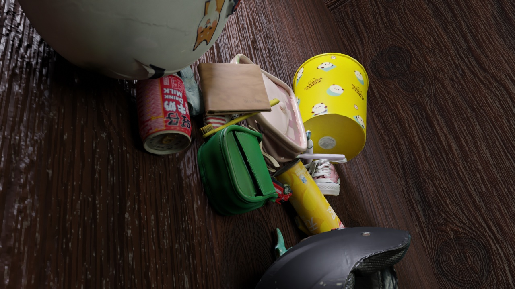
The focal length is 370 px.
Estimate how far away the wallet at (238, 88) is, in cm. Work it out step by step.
Opposite edges: (200, 88), (265, 88)
Physical size ≈ 11.1 cm
Size in the image = 265 − 200 = 65 px
Depth = focal length × physical size ÷ size in the image = 370 × 11.1 ÷ 65 = 63.2 cm
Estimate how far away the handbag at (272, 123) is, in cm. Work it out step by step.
Opposite edges: (248, 58), (278, 162)
Physical size ≈ 22.3 cm
Size in the image = √((278 − 248)² + (162 − 58)²) = 108 px
Depth = focal length × physical size ÷ size in the image = 370 × 22.3 ÷ 108 = 76.4 cm
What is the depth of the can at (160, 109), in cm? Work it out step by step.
Opposite edges: (164, 76), (164, 154)
Physical size ≈ 10.4 cm
Size in the image = 154 − 76 = 78 px
Depth = focal length × physical size ÷ size in the image = 370 × 10.4 ÷ 78 = 49.3 cm
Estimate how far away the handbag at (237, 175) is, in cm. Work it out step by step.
Opposite edges: (223, 128), (246, 212)
Physical size ≈ 13.8 cm
Size in the image = √((246 − 223)² + (212 − 128)²) = 87 px
Depth = focal length × physical size ÷ size in the image = 370 × 13.8 ÷ 87 = 58.7 cm
